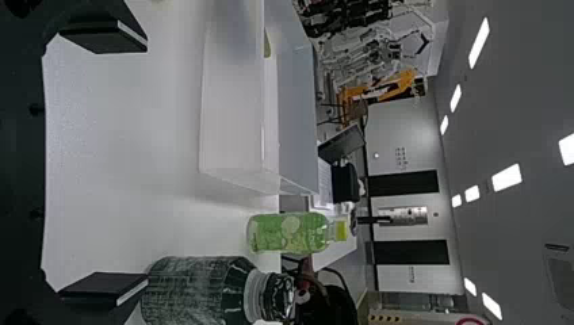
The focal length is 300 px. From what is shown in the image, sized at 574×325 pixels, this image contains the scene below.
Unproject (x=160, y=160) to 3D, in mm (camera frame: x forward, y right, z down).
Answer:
(305, -136, -1)

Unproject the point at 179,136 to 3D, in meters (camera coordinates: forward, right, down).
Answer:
(0.337, -0.129, -0.029)

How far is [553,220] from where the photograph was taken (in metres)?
3.387

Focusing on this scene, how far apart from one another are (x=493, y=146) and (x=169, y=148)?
5.743 metres

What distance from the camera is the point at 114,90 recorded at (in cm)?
26.1

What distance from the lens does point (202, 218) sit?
0.359 metres

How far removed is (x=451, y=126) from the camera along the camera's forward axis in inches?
252.22

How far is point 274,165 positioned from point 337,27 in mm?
2861

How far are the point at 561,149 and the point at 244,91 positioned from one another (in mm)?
3904

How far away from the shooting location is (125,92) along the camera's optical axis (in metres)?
0.271

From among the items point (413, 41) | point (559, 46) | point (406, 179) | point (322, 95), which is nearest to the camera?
point (559, 46)

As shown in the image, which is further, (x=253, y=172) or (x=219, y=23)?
(x=219, y=23)

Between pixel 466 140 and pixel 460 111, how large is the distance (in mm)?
635

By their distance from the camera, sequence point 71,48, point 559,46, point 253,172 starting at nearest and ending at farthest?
point 71,48, point 253,172, point 559,46

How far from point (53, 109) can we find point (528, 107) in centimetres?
480.3

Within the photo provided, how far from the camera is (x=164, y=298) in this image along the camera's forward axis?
0.802 ft

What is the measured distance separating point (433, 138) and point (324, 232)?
713.4cm

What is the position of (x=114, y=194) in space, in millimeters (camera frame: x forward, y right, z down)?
(249, -151, 28)

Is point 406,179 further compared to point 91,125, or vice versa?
point 406,179

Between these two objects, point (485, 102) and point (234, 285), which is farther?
point (485, 102)

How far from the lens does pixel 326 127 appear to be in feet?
16.347

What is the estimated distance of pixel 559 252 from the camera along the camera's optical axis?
325.0 cm

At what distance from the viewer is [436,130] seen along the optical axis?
675.6 centimetres
